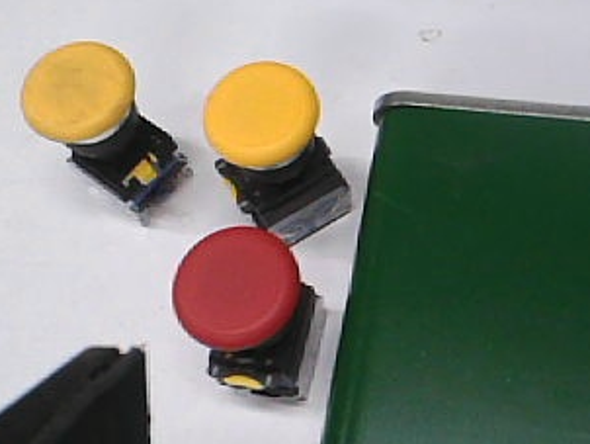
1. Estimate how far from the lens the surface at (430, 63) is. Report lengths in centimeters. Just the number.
39.3
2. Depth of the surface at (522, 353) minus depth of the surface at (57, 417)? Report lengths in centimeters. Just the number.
17.5
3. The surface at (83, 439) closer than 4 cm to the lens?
nope
